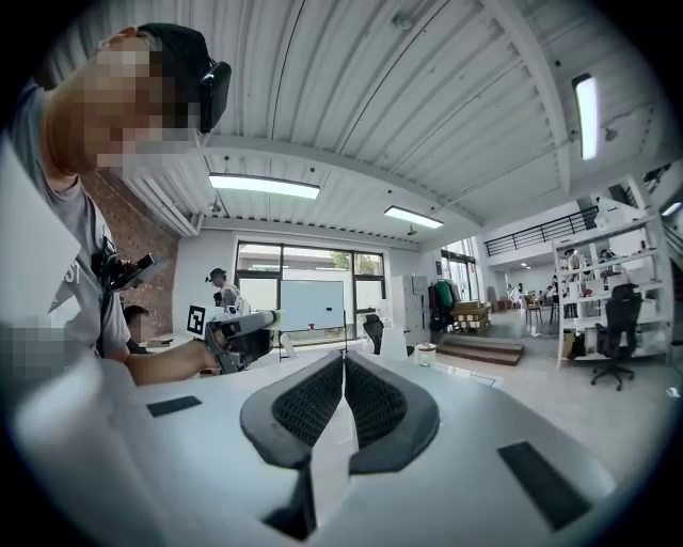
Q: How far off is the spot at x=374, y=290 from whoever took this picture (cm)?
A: About 413 cm
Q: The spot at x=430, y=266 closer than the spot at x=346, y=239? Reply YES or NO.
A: NO
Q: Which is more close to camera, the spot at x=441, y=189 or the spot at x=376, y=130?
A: The spot at x=376, y=130
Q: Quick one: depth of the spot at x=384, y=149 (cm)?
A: About 148 cm
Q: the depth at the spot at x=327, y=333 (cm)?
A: About 342 cm
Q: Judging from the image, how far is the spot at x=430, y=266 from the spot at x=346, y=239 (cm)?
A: About 294 cm
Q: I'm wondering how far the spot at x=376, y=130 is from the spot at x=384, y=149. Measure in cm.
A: About 26 cm
